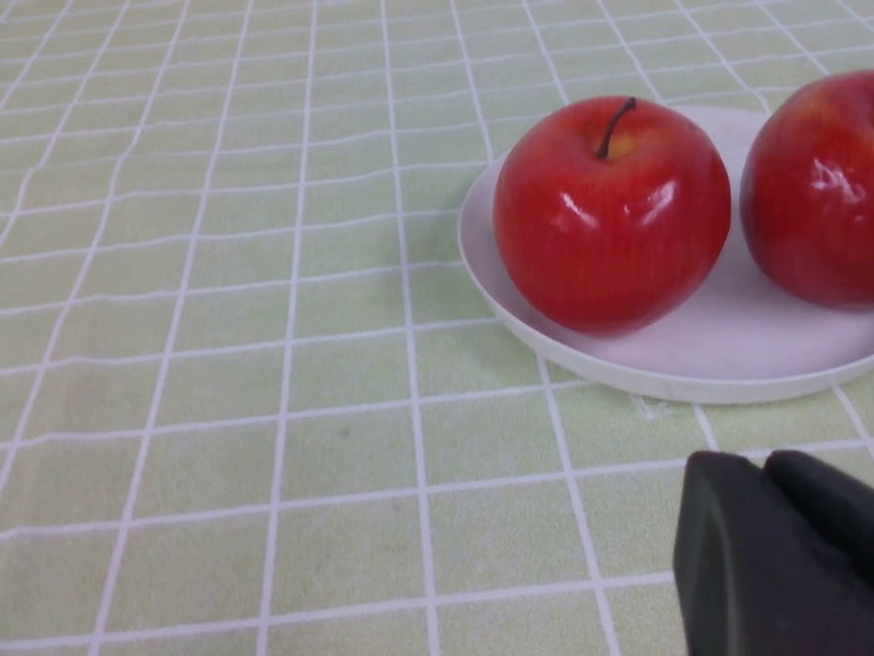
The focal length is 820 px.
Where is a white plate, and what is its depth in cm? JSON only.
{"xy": [742, 342], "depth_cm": 30.3}
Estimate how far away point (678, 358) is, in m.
0.300
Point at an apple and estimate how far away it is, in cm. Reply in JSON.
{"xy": [611, 215], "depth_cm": 26.2}
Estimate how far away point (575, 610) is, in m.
0.233
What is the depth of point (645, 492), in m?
0.260
